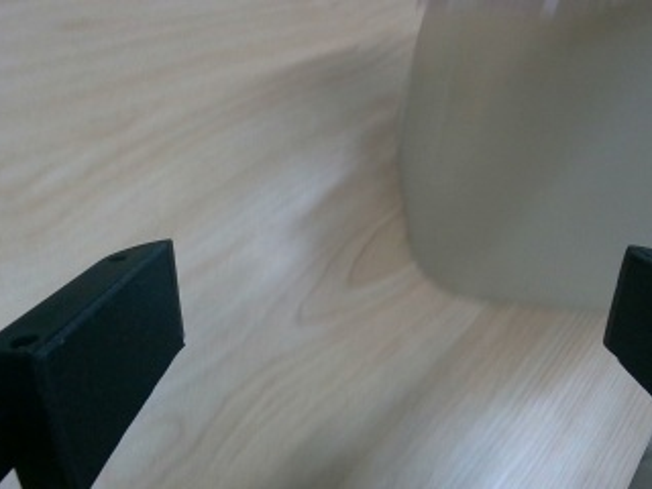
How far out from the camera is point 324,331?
0.173m

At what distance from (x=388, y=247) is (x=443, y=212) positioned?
3.2 cm

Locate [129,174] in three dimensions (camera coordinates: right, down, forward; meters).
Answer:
(-0.088, -0.032, 0.204)

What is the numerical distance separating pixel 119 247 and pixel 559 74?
0.552 feet

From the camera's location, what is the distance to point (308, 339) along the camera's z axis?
0.170 metres

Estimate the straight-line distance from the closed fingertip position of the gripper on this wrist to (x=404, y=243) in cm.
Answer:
9.5

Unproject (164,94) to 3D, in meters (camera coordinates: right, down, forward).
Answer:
(-0.086, -0.080, 0.240)

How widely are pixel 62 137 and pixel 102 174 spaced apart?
3.1 centimetres

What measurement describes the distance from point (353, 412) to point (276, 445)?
0.094 ft

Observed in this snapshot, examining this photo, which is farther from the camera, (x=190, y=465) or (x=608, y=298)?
(x=608, y=298)

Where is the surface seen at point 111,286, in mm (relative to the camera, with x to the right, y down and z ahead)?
(-33, 6, 70)

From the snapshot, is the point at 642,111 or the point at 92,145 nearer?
the point at 642,111

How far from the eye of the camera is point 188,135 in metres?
0.224

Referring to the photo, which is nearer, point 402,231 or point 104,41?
point 402,231

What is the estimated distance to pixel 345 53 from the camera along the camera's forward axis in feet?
0.963

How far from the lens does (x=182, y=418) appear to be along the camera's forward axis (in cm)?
14.7

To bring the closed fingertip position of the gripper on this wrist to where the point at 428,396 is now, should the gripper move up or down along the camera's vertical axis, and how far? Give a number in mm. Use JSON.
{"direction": "down", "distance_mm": 49}

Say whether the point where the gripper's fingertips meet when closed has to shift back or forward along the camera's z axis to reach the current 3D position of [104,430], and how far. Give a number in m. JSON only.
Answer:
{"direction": "back", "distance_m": 0.046}

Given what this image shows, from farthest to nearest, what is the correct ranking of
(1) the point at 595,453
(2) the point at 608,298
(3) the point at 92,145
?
(3) the point at 92,145 > (2) the point at 608,298 > (1) the point at 595,453

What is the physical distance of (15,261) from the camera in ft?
0.562

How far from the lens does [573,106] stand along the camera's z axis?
128 millimetres

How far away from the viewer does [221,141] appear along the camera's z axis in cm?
22.5

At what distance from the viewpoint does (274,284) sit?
0.596ft

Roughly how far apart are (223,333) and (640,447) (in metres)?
0.166

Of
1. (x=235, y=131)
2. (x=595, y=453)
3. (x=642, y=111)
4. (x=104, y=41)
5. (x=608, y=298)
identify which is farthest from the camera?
(x=104, y=41)

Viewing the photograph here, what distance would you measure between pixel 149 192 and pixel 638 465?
0.743ft

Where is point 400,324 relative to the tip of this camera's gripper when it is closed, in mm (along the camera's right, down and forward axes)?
(14, 25, 67)
